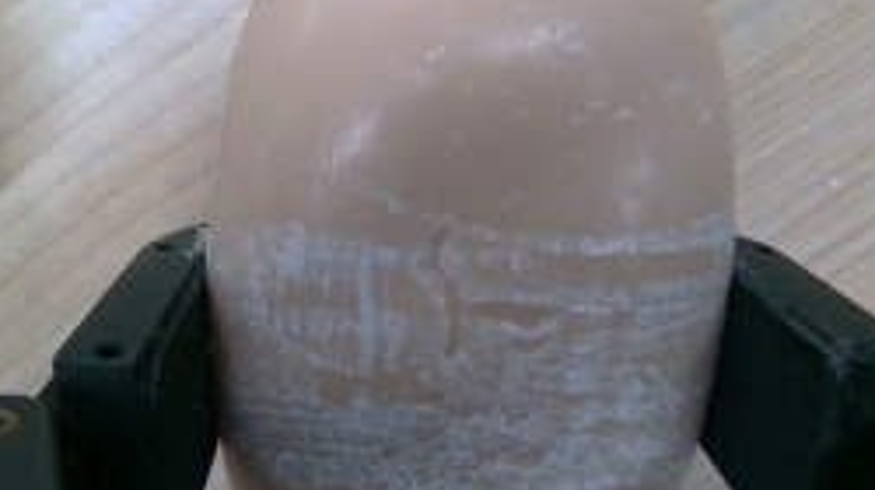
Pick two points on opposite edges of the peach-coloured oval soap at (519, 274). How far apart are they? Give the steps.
True size ≈ 5.3 cm
Opposite edges: (211, 274), (726, 274)
Size in pixels = 726 - 211 = 515 px
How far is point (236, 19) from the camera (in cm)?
11.1
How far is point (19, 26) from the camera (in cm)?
11.2
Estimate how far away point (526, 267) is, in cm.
7.2
